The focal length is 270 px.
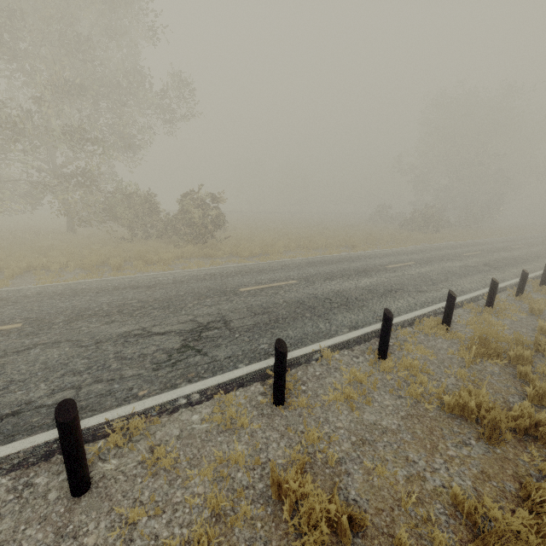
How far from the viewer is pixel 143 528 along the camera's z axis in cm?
262

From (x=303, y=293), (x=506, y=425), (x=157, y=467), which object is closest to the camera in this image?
(x=157, y=467)

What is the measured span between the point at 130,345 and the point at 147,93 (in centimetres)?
1685

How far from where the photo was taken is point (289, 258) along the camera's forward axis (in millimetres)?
14805

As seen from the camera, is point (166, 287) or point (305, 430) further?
point (166, 287)

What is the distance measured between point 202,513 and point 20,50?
19.9 m

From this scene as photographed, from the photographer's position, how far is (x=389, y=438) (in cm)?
373

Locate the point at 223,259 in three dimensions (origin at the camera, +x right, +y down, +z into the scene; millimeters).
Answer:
(-2569, -681, 14055)

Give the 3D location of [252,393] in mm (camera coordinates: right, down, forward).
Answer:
(-326, 1960, 4434)

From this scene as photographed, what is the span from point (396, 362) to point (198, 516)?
4317mm

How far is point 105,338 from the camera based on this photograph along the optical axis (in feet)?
18.0

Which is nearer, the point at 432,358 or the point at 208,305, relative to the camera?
the point at 432,358

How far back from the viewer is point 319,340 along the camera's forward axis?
19.4 feet

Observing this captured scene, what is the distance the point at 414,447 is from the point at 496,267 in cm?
1377

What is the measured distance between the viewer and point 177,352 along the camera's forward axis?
5.16 metres

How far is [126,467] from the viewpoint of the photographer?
10.4ft

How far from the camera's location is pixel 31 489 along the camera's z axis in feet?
9.54

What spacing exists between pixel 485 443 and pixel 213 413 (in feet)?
12.4

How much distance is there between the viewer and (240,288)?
872 centimetres

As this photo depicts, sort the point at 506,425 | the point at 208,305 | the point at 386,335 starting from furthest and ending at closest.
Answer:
the point at 208,305
the point at 386,335
the point at 506,425

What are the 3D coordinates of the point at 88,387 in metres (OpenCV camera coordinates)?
(-2.82, 1.75, 4.17)

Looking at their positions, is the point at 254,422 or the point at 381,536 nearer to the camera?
the point at 381,536

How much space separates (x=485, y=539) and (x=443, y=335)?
4.76 m
